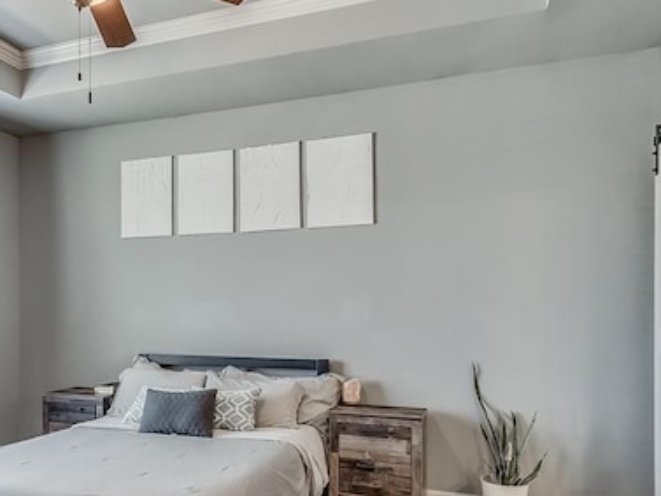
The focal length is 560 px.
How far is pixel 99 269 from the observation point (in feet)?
15.1

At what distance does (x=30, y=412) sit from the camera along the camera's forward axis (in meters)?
4.60

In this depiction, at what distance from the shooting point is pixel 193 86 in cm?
396

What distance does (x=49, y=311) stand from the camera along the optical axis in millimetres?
4674

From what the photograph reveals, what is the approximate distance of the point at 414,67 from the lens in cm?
388

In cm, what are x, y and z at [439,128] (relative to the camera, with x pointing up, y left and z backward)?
(79, -71, -407)

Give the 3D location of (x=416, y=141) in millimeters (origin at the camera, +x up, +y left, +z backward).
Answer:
(719, -569, -4097)

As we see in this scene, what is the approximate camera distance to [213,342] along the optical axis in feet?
14.0

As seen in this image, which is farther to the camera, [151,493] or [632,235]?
[632,235]

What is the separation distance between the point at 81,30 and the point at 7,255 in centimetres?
214

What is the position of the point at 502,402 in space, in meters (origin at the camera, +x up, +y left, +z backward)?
(-1.03, -1.11, -3.75)

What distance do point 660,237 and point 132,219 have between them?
3644 mm

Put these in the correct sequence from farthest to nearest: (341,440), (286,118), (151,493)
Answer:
1. (286,118)
2. (341,440)
3. (151,493)

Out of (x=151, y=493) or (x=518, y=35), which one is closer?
(x=151, y=493)

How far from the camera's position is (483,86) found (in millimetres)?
4020

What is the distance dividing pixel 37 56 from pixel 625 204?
162 inches

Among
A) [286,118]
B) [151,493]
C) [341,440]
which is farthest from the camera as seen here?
[286,118]

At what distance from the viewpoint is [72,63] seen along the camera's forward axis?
13.0ft

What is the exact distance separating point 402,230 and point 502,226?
25.2 inches

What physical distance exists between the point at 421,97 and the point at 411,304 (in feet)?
4.69

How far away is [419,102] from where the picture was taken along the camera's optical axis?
4.11 m

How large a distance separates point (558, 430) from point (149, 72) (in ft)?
11.7
